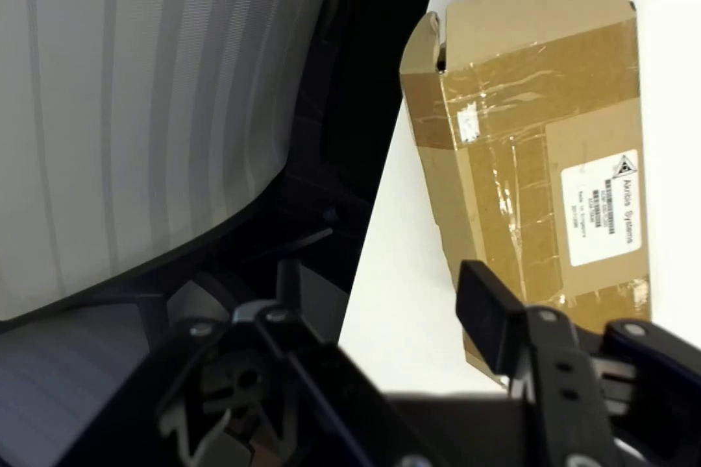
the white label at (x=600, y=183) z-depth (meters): 0.328
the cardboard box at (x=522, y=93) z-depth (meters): 0.304
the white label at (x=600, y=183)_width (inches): 2.0
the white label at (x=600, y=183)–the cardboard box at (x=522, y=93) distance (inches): 3.5
